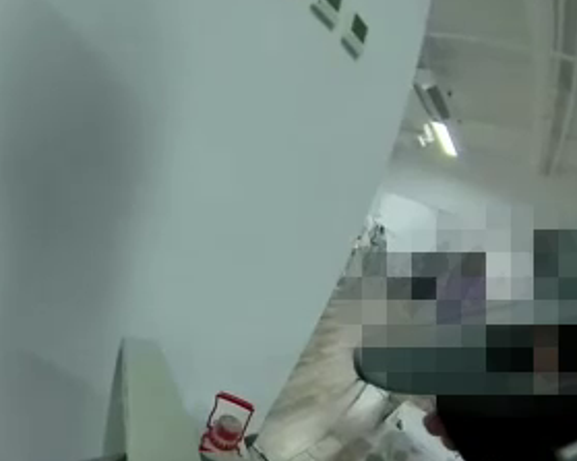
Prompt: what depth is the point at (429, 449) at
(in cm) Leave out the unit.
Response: 125

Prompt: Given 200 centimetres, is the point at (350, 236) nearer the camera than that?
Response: Yes

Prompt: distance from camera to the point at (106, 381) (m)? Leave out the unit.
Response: 0.47

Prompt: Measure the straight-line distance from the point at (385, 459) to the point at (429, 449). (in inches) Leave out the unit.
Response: 8

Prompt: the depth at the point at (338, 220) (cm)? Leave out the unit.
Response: 92

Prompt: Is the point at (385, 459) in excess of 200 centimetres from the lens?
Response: No

